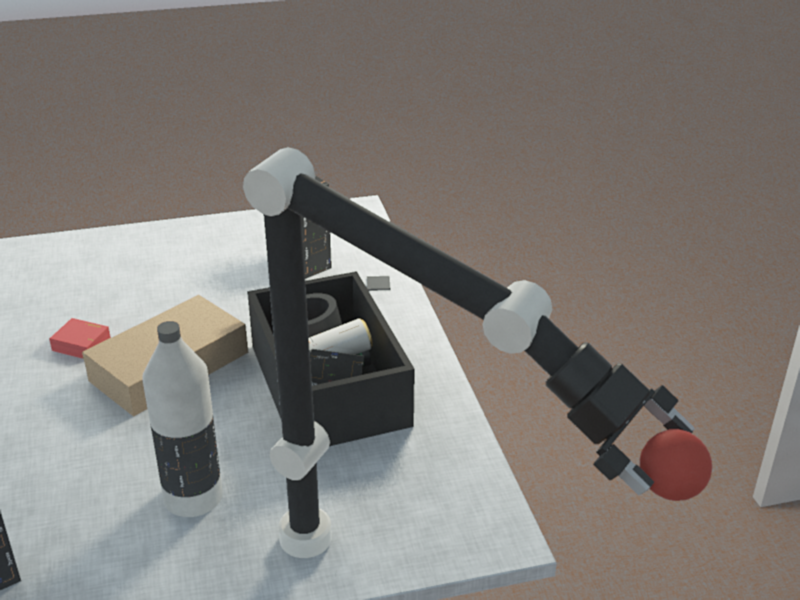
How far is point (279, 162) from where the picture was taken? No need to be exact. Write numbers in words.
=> One hundred fourteen centimetres.
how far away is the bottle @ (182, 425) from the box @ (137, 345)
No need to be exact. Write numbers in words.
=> Thirty-eight centimetres.
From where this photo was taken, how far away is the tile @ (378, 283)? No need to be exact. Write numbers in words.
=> Two hundred three centimetres.
